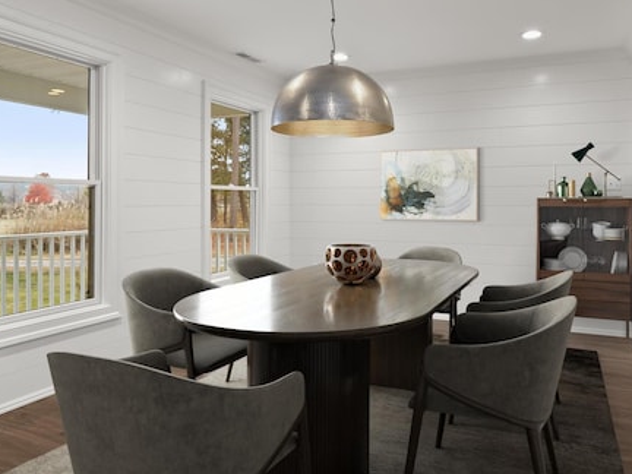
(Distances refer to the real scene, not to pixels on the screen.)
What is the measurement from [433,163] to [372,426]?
123 inches

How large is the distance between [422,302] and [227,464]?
41.7 inches

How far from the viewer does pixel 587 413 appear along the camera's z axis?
294 centimetres

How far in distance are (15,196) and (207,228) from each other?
158 centimetres

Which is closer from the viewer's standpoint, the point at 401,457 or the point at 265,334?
the point at 265,334

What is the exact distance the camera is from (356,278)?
2.65m

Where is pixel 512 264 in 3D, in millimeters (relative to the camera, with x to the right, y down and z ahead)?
(1946, 265, 4981)

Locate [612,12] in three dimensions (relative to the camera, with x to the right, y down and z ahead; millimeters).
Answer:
(2184, -1654, 3514)

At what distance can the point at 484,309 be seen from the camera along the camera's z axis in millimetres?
2857

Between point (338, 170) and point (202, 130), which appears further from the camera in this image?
point (338, 170)

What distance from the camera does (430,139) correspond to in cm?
530

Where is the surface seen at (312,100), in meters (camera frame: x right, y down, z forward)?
(-0.01, -0.64, 2.39)

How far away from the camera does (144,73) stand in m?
4.10

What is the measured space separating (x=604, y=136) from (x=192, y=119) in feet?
12.3

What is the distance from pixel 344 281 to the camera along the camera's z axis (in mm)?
2673

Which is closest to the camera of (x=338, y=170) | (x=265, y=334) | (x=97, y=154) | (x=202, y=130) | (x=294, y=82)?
(x=265, y=334)

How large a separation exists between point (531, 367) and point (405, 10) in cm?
282

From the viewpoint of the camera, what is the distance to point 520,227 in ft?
16.2

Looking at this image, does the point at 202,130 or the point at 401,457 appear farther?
the point at 202,130

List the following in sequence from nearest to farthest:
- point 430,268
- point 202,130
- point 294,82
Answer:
point 294,82 → point 430,268 → point 202,130

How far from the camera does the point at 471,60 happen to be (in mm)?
4914

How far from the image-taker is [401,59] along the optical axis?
16.2 ft

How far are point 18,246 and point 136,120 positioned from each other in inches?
47.6
